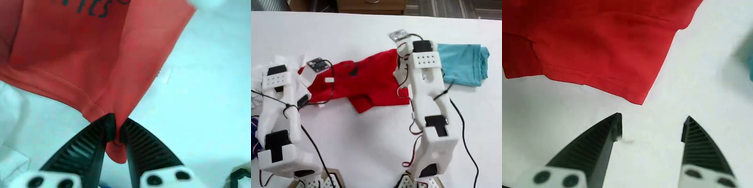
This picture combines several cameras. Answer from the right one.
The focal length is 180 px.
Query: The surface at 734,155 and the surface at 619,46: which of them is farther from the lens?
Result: the surface at 734,155
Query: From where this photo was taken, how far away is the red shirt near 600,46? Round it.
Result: Close to 0.17 meters.
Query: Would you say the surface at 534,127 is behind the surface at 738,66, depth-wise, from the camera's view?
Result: Yes
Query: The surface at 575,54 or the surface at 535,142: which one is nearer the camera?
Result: Pretty sure it's the surface at 575,54.
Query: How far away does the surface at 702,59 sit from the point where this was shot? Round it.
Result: I'd estimate 0.17 meters.
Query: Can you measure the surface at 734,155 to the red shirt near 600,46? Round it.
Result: 0.20 meters
